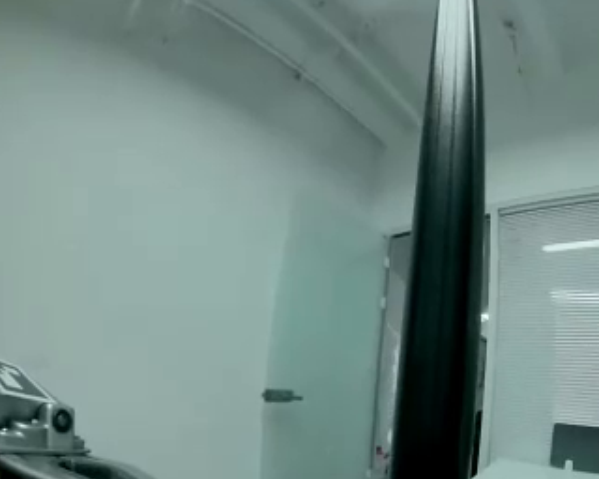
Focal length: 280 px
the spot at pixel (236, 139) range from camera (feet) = 6.5
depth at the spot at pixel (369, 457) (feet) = 5.5
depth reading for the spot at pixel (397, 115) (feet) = 8.4
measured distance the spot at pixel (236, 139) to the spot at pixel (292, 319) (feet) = 3.9
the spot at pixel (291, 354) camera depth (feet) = 5.6
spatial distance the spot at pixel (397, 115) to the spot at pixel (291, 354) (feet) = 7.3
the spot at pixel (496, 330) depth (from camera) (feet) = 4.2
